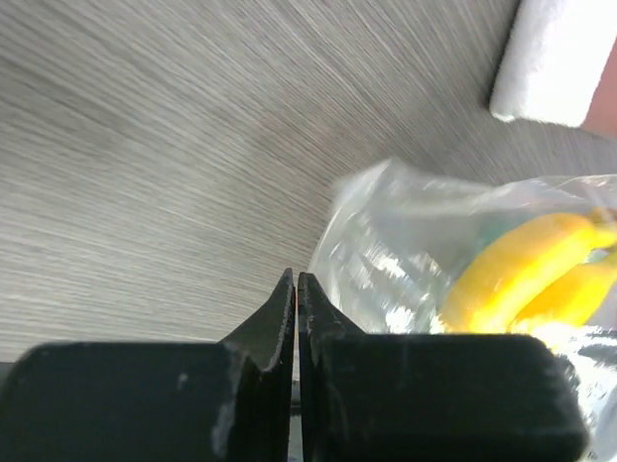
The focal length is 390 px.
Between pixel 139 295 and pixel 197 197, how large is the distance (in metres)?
0.07

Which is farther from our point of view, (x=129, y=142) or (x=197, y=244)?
(x=197, y=244)

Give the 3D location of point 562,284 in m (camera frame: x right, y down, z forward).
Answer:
(0.150, 0.031, 0.228)

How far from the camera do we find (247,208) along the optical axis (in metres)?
0.24

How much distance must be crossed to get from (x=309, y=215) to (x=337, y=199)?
0.03 metres

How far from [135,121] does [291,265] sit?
0.15m

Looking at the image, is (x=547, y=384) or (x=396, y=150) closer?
(x=547, y=384)

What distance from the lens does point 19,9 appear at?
0.14 m

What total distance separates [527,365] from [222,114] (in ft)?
0.66

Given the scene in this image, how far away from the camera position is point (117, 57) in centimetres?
16.7

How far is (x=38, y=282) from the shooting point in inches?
7.33

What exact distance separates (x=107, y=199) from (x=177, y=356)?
181mm

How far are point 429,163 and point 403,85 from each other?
0.274 feet

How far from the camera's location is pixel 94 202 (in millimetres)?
187

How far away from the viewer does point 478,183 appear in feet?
1.33

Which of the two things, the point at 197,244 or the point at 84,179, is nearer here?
the point at 84,179

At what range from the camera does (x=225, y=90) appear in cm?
20.2

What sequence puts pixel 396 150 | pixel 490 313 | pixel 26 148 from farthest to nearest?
1. pixel 396 150
2. pixel 490 313
3. pixel 26 148

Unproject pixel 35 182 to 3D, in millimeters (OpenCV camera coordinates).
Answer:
(-119, -21, 168)

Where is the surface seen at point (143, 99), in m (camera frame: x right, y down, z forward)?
(-0.077, -0.061, 0.180)

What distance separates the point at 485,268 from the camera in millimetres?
240

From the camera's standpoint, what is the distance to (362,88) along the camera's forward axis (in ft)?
0.84

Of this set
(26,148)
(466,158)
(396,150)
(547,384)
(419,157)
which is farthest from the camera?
(466,158)
